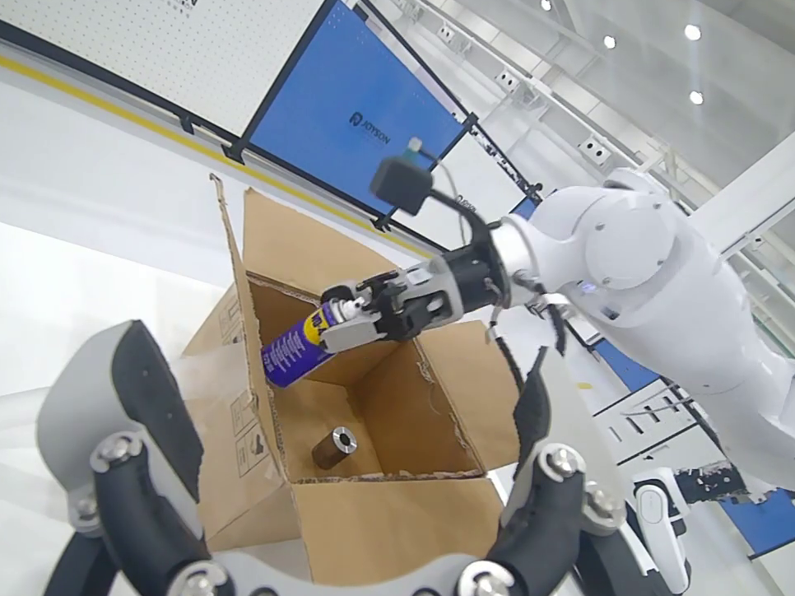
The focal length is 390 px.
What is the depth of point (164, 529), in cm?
6.8
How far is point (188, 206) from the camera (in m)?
1.85
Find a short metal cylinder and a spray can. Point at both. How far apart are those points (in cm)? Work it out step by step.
Short metal cylinder: pixel (338, 444), depth: about 50.9 cm
Spray can: pixel (290, 356), depth: about 38.8 cm
Difference in the image plane: about 12.9 cm
Depth difference = 50.9 - 38.8 = 12.1 cm
Total distance = sqrt(difference in the image plane^2 + depth difference^2) = sqrt(12.9^2 + 12.1^2) = 17.7 cm
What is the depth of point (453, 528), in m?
0.39
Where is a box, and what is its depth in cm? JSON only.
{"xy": [425, 407], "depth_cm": 56.2}
